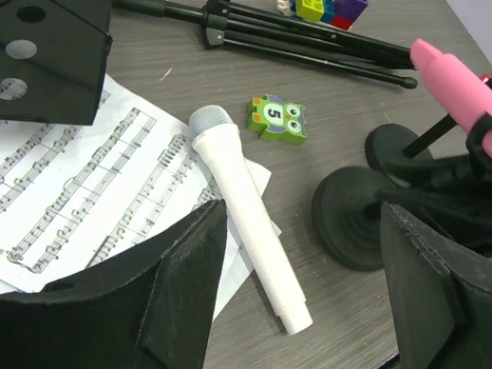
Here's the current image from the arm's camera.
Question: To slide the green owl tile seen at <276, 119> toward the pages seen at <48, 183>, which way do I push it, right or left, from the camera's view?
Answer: left

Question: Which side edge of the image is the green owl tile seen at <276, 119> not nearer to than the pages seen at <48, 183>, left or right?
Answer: left

